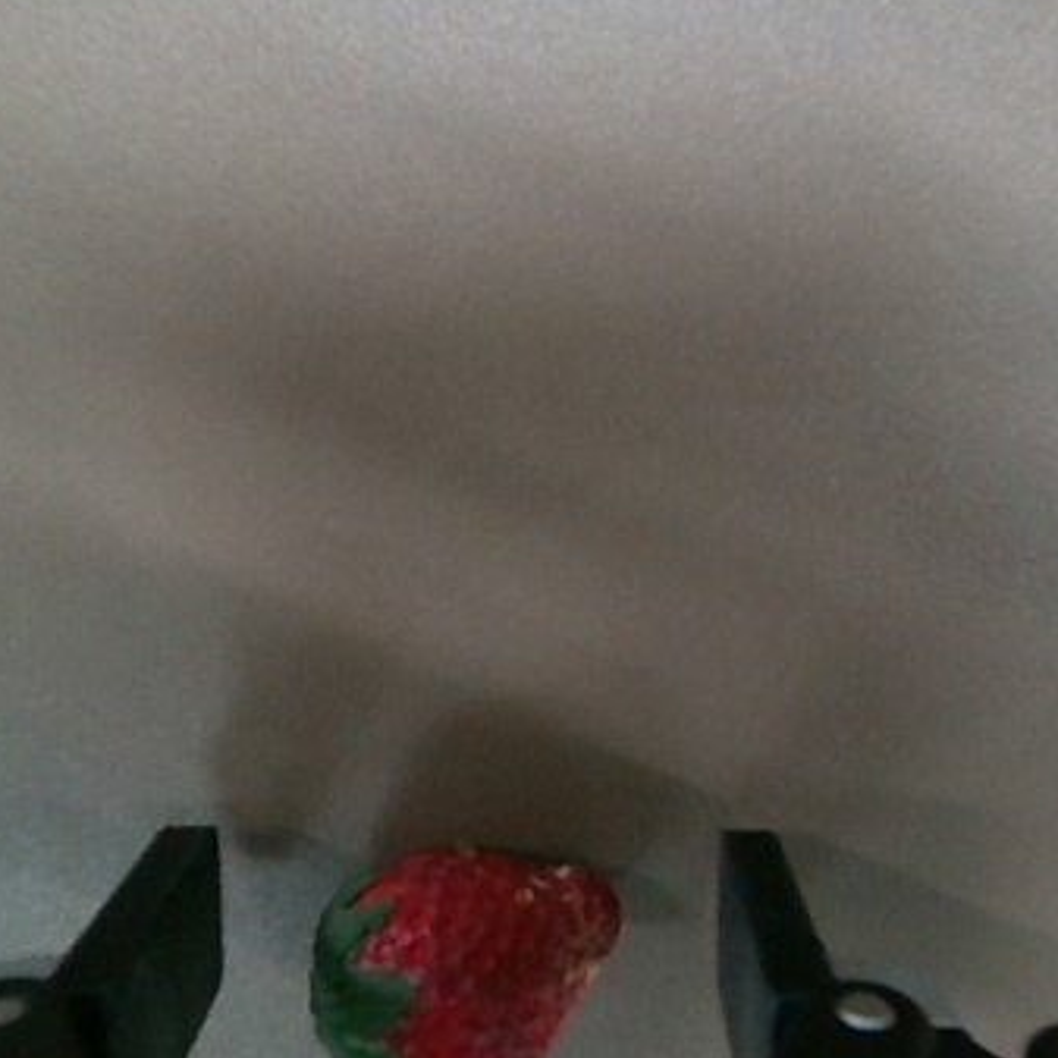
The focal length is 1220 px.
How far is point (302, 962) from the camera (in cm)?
16.0
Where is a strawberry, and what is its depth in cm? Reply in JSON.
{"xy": [459, 952], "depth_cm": 13.3}
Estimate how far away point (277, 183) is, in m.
0.129
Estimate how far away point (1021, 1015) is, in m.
0.158
